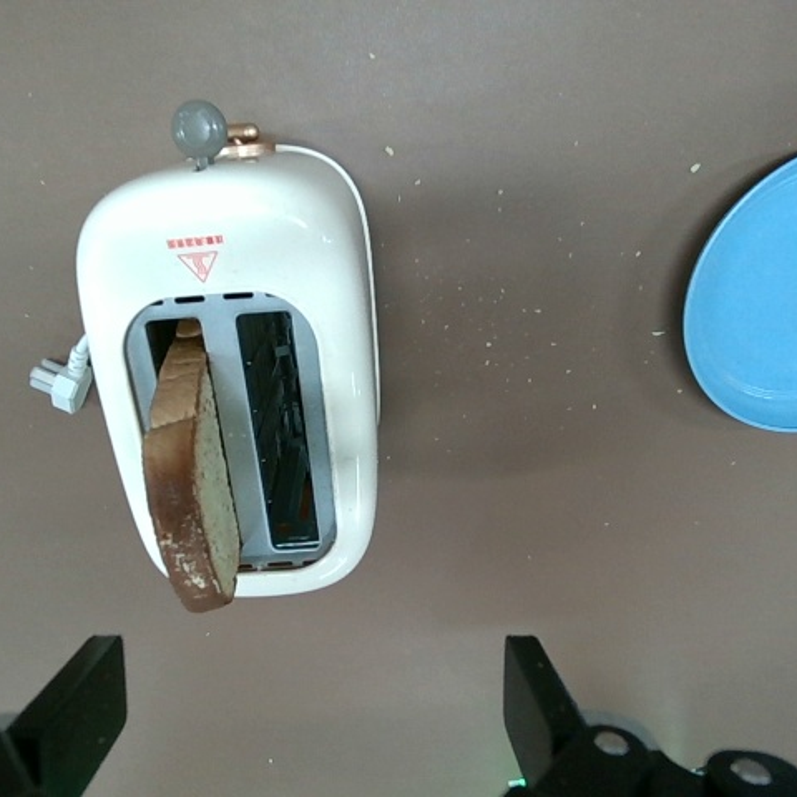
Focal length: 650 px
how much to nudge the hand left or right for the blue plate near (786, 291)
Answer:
30.3 centimeters to the right
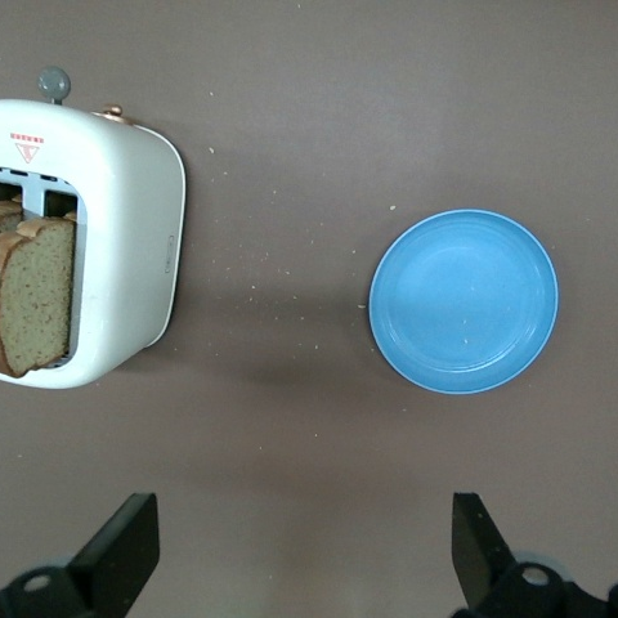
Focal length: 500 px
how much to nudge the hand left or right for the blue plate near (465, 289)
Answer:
14.6 centimeters to the right
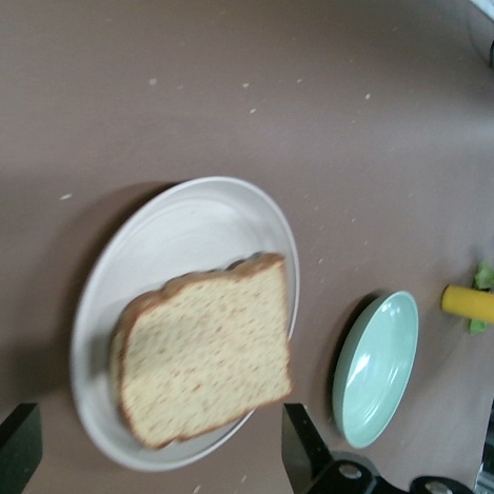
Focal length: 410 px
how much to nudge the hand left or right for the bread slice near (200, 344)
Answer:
1.8 centimeters to the right
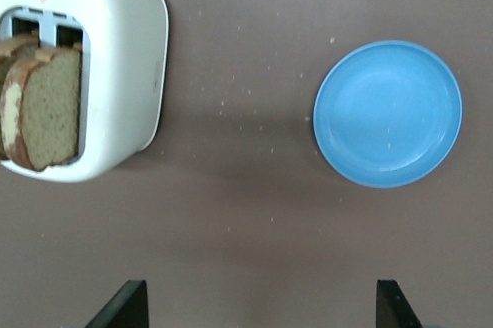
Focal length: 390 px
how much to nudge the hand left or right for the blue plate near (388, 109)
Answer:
14.7 centimeters to the right
